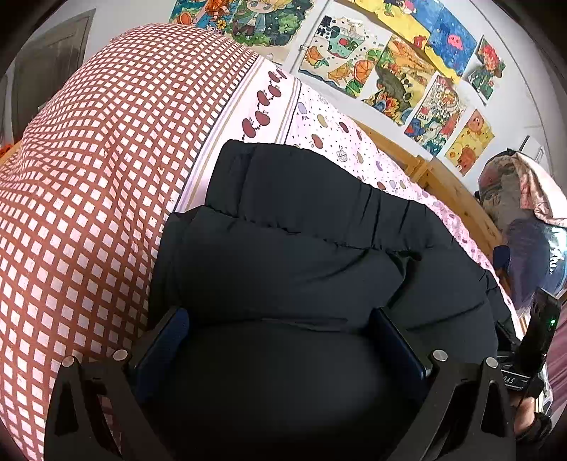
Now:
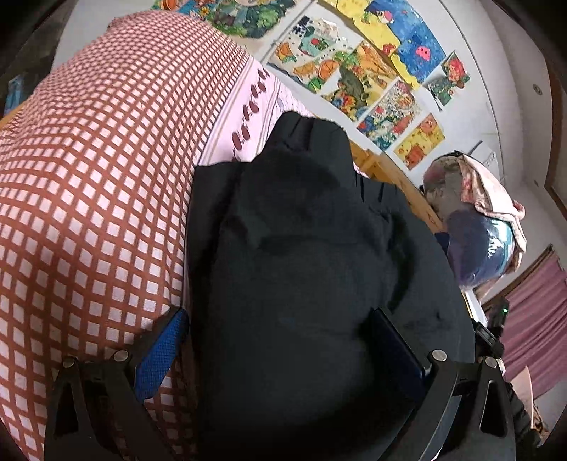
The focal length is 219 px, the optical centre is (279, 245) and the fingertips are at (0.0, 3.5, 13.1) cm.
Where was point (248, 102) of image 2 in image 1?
[252, 110]
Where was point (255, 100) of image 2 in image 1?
[264, 108]
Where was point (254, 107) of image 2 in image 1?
[263, 118]
